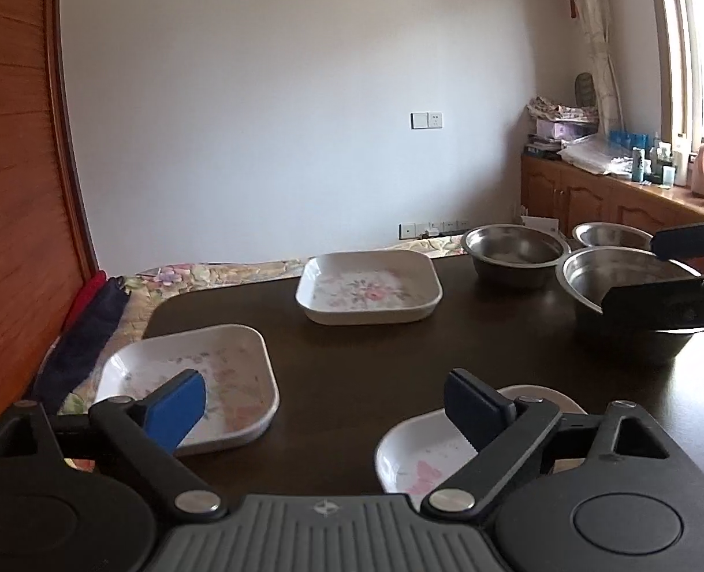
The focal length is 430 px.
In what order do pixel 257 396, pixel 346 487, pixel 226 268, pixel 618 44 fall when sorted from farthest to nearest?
pixel 618 44
pixel 226 268
pixel 257 396
pixel 346 487

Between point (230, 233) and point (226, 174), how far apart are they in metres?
0.31

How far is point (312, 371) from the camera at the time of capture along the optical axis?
35.9 cm

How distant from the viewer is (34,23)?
2.434 ft

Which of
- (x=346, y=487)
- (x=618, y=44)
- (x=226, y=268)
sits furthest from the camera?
(x=618, y=44)

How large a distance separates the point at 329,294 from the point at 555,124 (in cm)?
201.1

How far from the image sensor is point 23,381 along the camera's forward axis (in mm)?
739

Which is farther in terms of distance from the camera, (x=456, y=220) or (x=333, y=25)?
(x=456, y=220)

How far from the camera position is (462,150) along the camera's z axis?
222.0 cm

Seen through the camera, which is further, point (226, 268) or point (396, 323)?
point (226, 268)

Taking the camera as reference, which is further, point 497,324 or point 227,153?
point 227,153

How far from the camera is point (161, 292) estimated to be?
49.41 inches

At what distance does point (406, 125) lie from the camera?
211.4 cm

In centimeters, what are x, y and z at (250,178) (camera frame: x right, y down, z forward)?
(-50.8, -54.2, 208.6)

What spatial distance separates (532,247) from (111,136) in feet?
6.86

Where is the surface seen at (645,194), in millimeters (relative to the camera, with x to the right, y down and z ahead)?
(1183, -355, 1401)

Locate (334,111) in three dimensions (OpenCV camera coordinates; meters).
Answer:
(-0.080, -0.872, 2.024)

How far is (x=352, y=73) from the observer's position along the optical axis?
1.96m

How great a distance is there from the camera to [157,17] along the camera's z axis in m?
1.65

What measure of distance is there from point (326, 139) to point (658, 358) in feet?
6.51

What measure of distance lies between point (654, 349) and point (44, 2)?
1.47 metres

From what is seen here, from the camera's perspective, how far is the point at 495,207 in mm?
2385

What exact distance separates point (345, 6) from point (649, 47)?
60.69 inches
